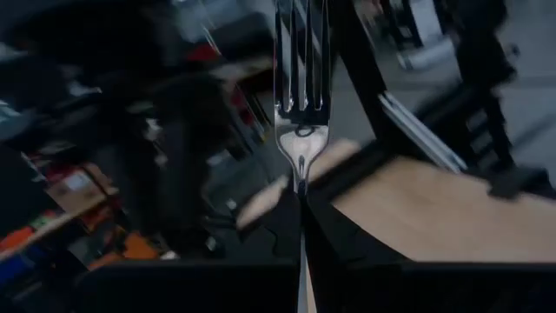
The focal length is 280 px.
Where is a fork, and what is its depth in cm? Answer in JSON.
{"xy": [301, 117], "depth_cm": 10.9}
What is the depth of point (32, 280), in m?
2.124
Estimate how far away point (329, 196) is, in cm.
44.4
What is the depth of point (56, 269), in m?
2.246
